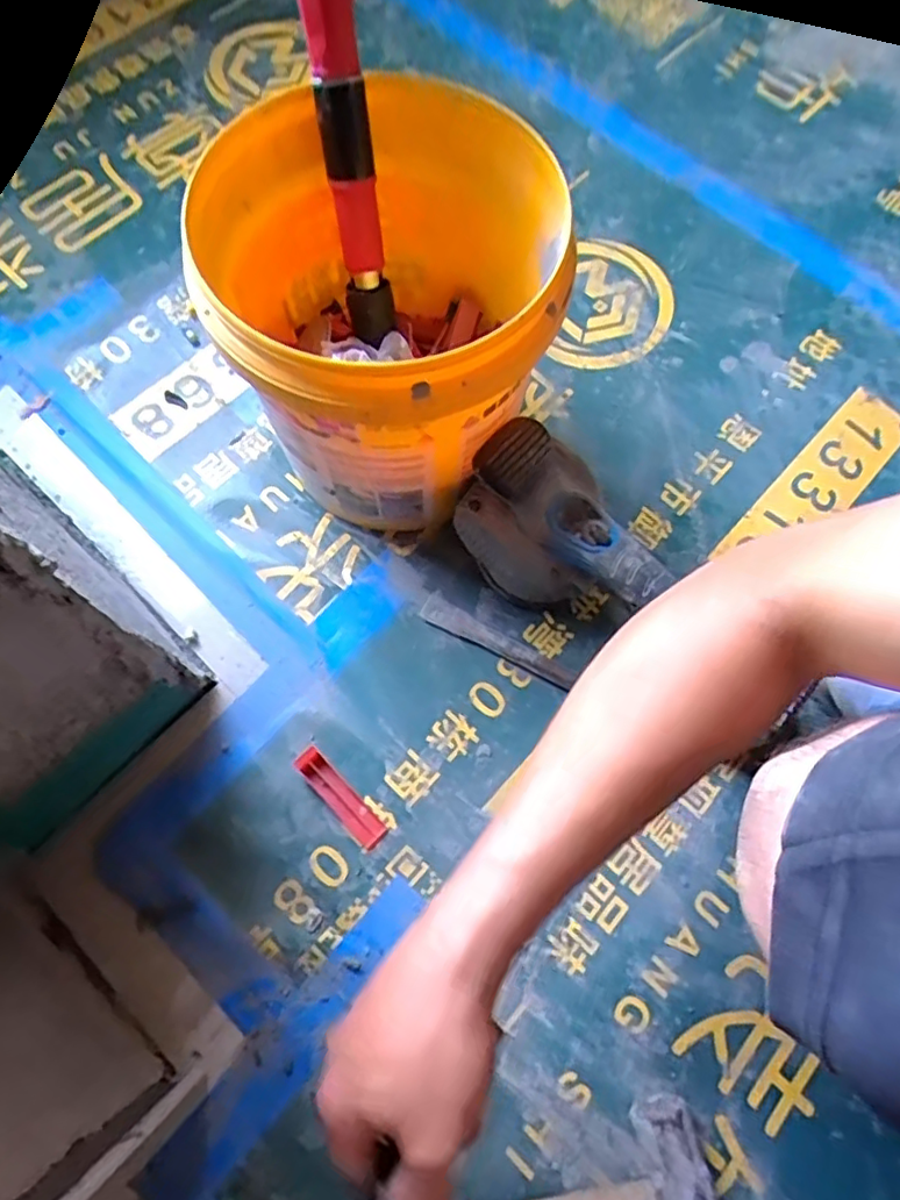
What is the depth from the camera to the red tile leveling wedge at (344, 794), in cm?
52.8
